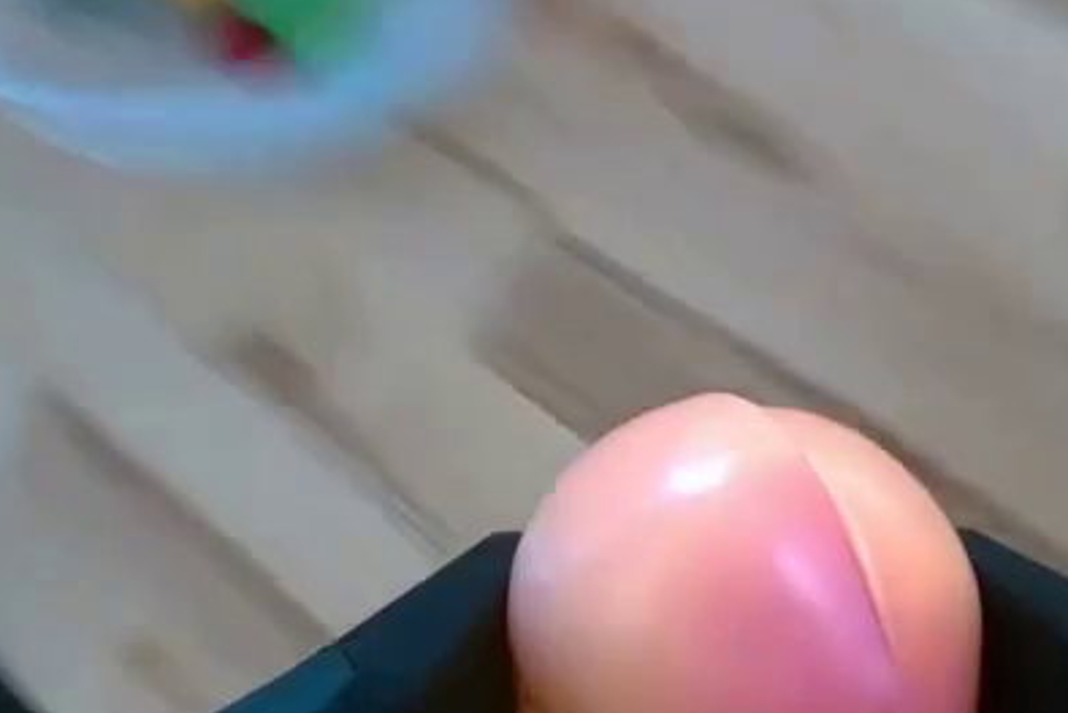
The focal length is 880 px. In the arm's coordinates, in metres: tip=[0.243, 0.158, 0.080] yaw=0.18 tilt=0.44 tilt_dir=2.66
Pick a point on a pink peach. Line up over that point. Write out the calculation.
Pink peach: at (744, 641)
Where the gripper would land: (742, 572)
Offset right in the image ≈ 0.009 m
Offset up in the image ≈ 0.003 m
Image right, in the arm's axes = (cos(yaw), sin(yaw)) = (cos(0.18), sin(0.18)) = (0.984, 0.179)
Image up, in the arm's axes = (-sin(yaw), cos(yaw)) = (-0.179, 0.984)
Move = offset right · image right + offset up · image up = 0.009 · (0.984, 0.179) + 0.003 · (-0.179, 0.984) = (0.008, 0.005) m
Target = tip + move = (0.243, 0.158) + (0.008, 0.005) = (0.251, 0.163) m
Length of the move = √(0.008² + 0.005²) = 0.009 m
Lined up before the move (within 0.02 m)? 0.009 < 0.02, so yes
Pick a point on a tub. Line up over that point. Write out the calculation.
Tub: at (210, 28)
Where the gripper would land: (742, 572)
Offset right in the image ≈ -0.179 m
Offset up in the image ≈ 0.115 m
Image right, in the arm's axes = (cos(yaw), sin(yaw)) = (cos(0.18), sin(0.18)) = (0.984, 0.179)
Image up, in the arm's axes = (-sin(yaw), cos(yaw)) = (-0.179, 0.984)
Move = offset right · image right + offset up · image up = -0.179 · (0.984, 0.179) + 0.115 · (-0.179, 0.984) = (-0.197, 0.081) m
Target = tip + move = (0.243, 0.158) + (-0.197, 0.081) = (0.046, 0.239) m
Length of the move = √((-0.197)² + 0.081²) = 0.213 m
Lined up before the move (within 0.02 m)? 0.213 ≥ 0.02, so no
